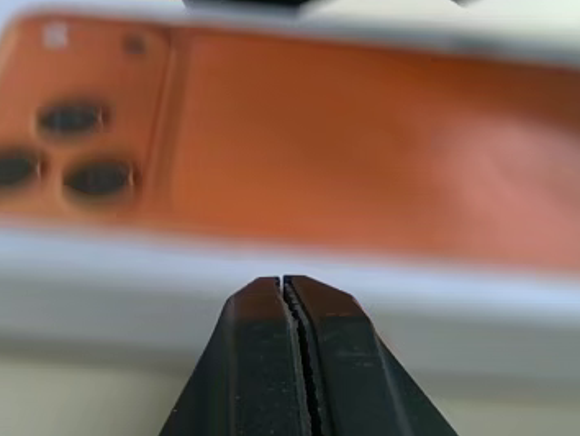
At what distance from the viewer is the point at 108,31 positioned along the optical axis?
0.16m

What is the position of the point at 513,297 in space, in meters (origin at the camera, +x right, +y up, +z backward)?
(0.040, -0.015, -0.122)

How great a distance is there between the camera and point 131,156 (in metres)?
0.13

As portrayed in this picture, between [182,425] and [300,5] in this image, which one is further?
[300,5]

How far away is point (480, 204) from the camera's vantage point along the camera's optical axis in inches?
5.38

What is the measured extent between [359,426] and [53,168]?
0.308 ft

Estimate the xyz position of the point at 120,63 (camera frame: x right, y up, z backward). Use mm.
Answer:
(-41, 38, -155)

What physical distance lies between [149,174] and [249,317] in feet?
0.20

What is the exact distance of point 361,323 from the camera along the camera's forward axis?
0.08 meters

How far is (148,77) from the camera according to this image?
15.2 centimetres

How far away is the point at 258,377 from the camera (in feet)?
0.22

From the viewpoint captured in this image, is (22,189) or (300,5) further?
(300,5)

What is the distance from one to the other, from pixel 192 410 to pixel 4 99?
10.6cm

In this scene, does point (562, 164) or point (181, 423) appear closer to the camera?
point (181, 423)

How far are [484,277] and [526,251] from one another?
14 mm

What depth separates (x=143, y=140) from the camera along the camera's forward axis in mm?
136

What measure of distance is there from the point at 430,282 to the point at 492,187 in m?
0.03

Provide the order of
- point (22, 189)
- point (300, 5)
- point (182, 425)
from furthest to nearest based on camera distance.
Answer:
point (300, 5) > point (22, 189) > point (182, 425)

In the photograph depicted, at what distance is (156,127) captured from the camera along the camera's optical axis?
13.9 cm

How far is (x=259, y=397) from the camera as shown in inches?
2.51

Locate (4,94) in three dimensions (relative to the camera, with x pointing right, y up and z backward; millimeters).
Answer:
(-66, 29, -144)

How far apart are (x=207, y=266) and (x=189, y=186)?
0.02m

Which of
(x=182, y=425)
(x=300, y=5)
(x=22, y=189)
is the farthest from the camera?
(x=300, y=5)
